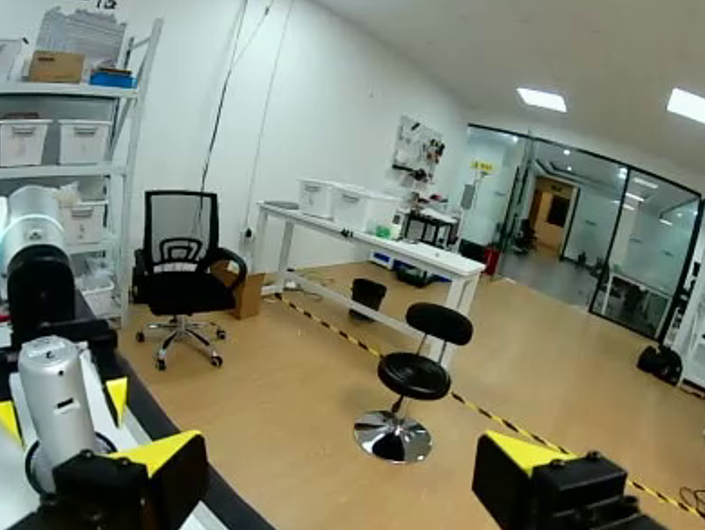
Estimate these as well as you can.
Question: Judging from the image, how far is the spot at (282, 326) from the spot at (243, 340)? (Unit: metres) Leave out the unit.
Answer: 0.38

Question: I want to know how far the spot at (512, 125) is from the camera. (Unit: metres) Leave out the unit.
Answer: 5.59

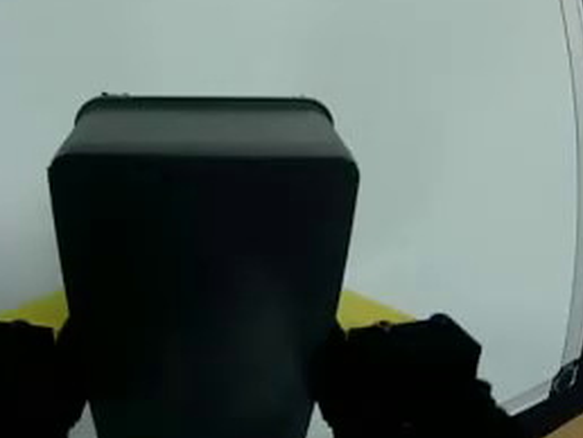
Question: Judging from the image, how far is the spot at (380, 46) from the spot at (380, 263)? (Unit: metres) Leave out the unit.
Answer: 0.09

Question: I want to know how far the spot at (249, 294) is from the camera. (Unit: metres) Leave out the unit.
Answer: 0.08

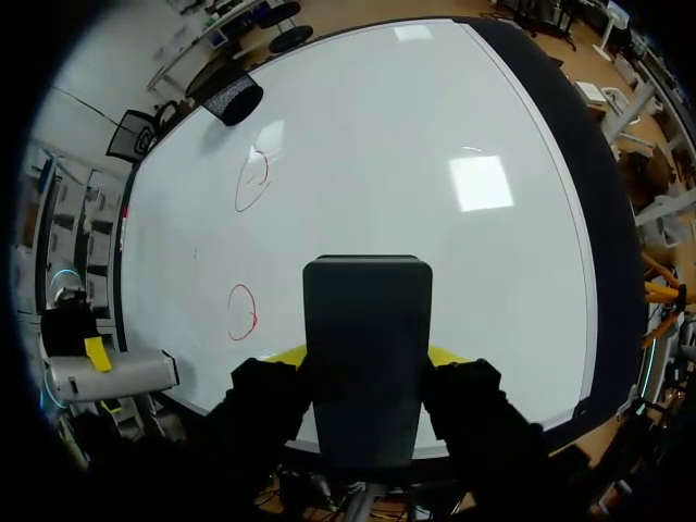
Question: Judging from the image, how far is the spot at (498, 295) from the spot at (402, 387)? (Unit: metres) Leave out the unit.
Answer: 0.12

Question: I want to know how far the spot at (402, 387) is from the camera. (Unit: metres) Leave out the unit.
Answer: 0.08

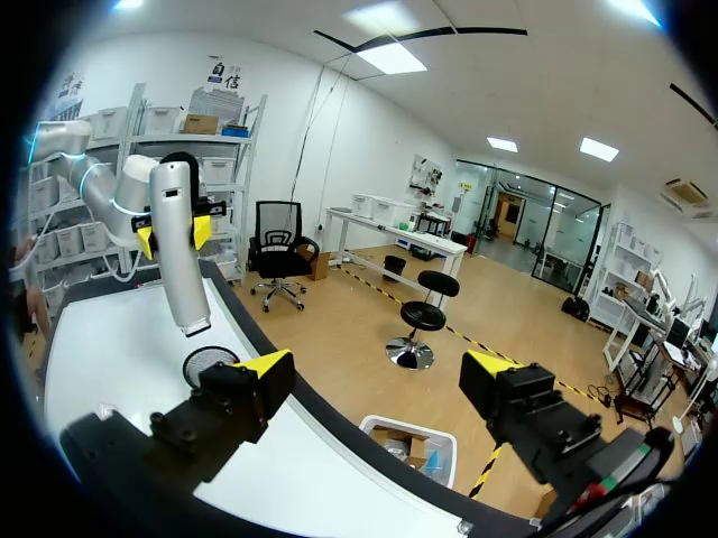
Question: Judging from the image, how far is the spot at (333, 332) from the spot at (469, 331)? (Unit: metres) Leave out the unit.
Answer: 1.33

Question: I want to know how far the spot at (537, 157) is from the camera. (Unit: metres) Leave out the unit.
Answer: 3.76

